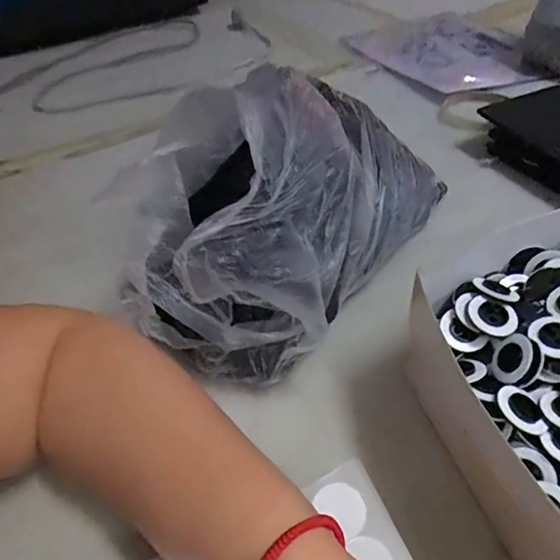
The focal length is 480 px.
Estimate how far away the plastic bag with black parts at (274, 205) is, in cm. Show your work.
Opposite edges: (361, 101), (147, 337)
Real size ≈ 22.4 cm
Size in the image = √((361 - 147)² + (337 - 101)²) = 319 px
Distance = focal length · real size / size in the image = 480 · 22.4 / 319 = 33.7 cm
